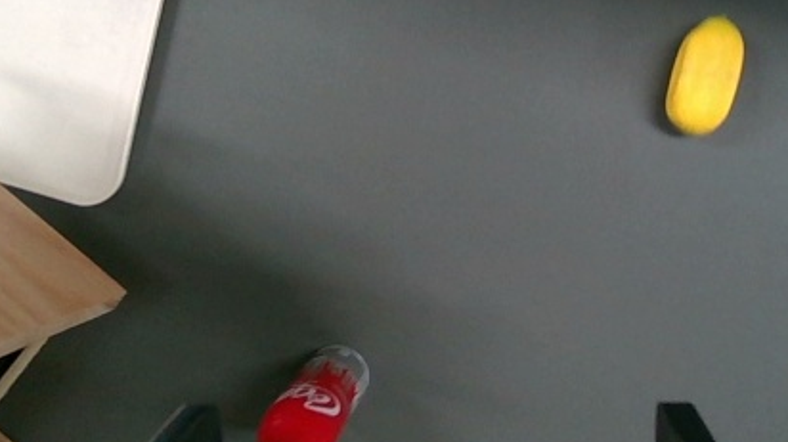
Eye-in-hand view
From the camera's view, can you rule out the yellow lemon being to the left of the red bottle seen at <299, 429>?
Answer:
yes
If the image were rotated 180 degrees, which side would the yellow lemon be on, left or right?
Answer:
left
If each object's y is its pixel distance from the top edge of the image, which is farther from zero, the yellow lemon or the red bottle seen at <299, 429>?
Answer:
the red bottle
